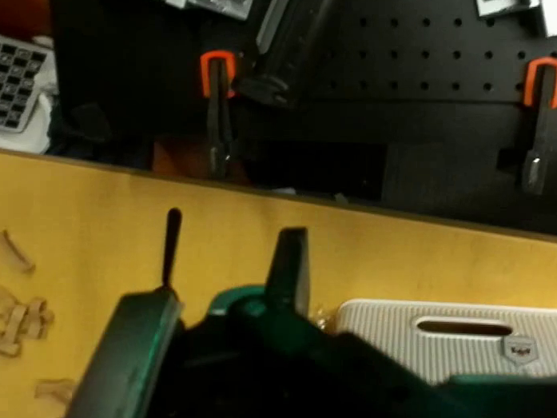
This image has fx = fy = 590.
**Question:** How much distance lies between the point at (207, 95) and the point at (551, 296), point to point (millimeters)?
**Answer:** 435

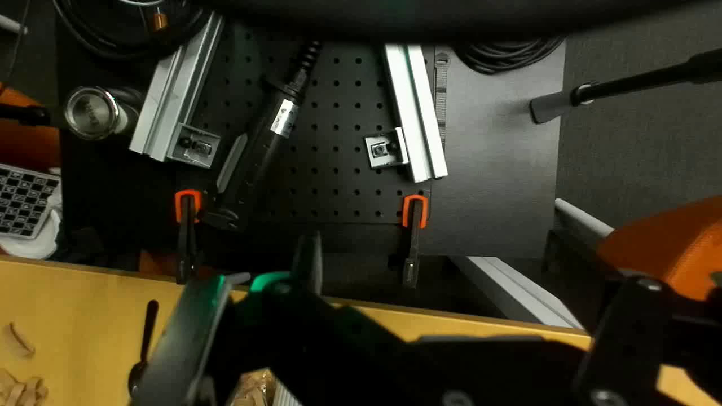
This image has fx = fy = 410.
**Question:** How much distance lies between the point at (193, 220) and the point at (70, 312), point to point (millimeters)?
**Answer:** 355

